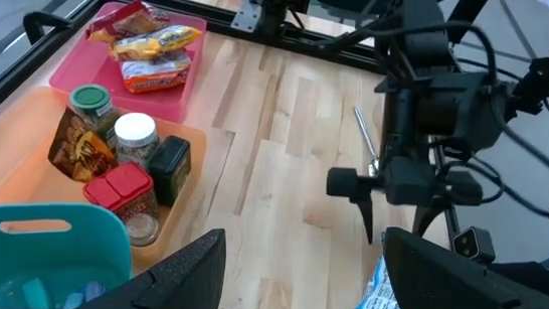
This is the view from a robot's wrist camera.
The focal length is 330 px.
(1) In which horizontal direction in the image must the red-lidded container @ (119, 191) be moved to line up with the gripper?
A. right B. left
Solution: A
(2) Which way in the frame, right or left, does the brown packet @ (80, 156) need to be nudged to align with the gripper?
A. left B. right
Solution: B
(3) Does the gripper move away from the white-lidded jar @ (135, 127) when it travels right?
A. Yes B. No
Solution: A
(4) Say whether the white-lidded jar appears up or down from the red-lidded container @ (119, 191) in the image.
A. down B. up
Solution: B
